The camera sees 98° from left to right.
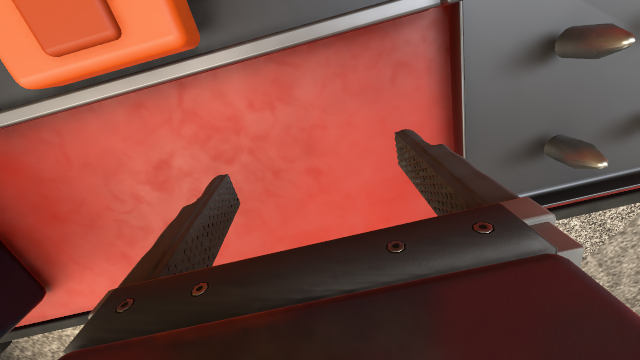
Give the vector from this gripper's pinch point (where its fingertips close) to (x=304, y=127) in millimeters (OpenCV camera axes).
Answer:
(-12, -48, 105)

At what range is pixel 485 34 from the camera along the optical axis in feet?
0.841

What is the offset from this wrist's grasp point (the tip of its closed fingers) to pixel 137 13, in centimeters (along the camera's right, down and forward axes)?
(-10.5, -9.3, -1.8)

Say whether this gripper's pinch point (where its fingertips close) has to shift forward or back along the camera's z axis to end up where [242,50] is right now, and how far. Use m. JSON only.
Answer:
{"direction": "forward", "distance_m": 0.030}

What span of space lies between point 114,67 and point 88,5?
3.7 cm

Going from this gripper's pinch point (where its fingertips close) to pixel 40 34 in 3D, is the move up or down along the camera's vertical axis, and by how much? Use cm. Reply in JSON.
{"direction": "up", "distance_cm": 7.9}

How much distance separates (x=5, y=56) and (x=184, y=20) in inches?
4.40

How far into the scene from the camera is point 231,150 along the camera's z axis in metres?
0.298

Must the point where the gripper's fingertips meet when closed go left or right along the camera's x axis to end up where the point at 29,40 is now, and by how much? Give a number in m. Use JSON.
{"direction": "left", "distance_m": 0.174}

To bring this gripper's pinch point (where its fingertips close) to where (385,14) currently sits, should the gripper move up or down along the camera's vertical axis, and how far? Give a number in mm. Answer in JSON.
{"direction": "up", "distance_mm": 117}

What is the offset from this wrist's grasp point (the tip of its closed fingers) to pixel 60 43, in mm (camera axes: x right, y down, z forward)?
(-151, -75, -18)

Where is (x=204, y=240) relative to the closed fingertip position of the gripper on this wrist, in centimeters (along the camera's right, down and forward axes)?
(-5.2, 3.6, -4.9)

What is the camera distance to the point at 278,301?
0.201ft

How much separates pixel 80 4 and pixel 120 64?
3.5 centimetres

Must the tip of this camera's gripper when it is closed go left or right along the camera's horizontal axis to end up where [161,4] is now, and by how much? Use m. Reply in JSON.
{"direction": "left", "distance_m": 0.090}

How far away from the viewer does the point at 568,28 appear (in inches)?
9.55

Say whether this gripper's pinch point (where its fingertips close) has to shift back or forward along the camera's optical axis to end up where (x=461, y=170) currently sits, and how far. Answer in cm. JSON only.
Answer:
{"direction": "back", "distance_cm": 7.3}

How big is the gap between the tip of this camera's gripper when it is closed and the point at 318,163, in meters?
0.123

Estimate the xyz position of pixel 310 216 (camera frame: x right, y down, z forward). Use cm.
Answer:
(-1.1, 4.4, 33.7)

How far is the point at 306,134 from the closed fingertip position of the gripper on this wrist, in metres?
0.116
